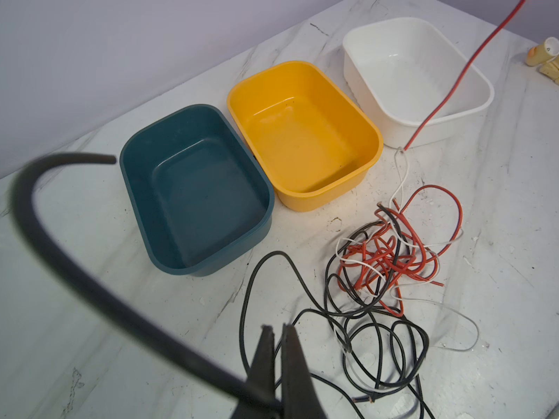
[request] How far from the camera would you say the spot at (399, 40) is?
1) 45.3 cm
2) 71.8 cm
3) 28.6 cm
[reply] 1
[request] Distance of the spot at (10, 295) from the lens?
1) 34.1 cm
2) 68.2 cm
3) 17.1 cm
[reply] 1
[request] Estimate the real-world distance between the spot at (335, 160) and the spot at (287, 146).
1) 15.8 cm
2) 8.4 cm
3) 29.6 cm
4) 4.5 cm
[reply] 2
